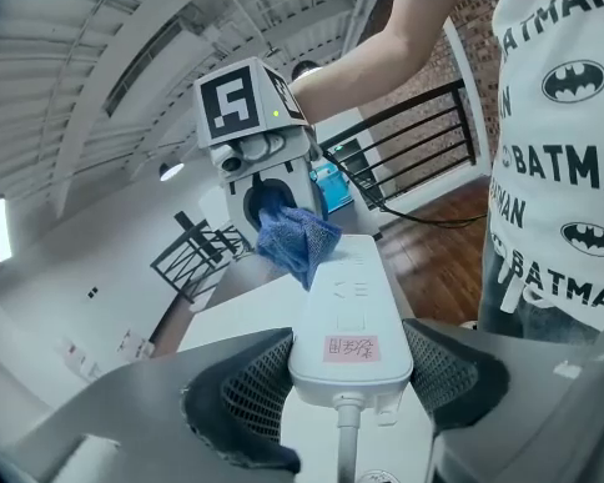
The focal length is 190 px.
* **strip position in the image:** (x=351, y=318)
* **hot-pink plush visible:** nope
